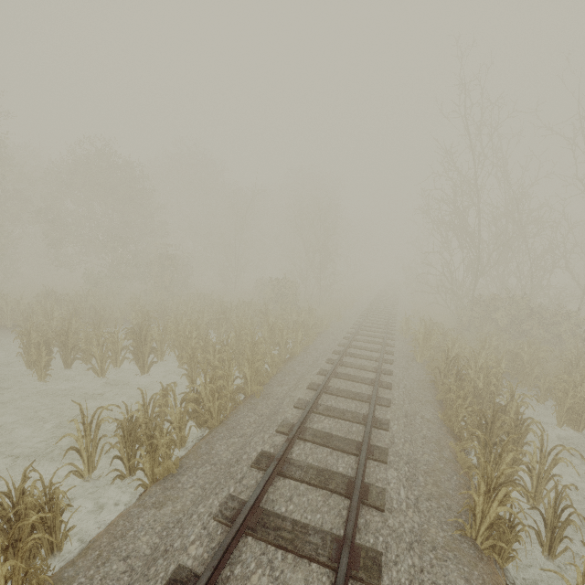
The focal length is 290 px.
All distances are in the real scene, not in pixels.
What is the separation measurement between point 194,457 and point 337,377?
17.5ft

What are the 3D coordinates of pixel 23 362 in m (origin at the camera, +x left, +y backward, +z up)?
(10.67, -11.59, -2.77)

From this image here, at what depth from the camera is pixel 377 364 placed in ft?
38.2

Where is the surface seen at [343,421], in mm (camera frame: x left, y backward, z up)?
(-1291, -7445, -3292)

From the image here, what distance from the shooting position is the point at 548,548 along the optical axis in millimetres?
5055

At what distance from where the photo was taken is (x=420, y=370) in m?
11.7

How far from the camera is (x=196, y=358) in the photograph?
1015cm

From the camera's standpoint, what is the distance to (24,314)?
13.5 metres

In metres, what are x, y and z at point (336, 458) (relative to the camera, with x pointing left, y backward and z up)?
(-0.92, -6.08, -3.45)

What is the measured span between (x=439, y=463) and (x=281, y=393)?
4.48m

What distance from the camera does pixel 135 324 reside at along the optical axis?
13.8 metres

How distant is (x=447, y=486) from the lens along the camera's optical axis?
5.73 m

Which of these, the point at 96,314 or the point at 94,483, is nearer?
the point at 94,483

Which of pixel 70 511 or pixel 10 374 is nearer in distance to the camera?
pixel 70 511

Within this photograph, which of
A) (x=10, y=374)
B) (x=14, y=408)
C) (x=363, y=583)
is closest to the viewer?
(x=363, y=583)

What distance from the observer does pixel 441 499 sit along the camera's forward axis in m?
5.39

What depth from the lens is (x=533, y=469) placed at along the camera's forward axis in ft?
19.5

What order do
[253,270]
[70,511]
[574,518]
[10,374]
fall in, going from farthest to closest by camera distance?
1. [253,270]
2. [10,374]
3. [574,518]
4. [70,511]

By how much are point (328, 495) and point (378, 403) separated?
12.4ft

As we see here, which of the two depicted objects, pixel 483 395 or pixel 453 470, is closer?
pixel 453 470

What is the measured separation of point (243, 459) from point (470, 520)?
4109mm
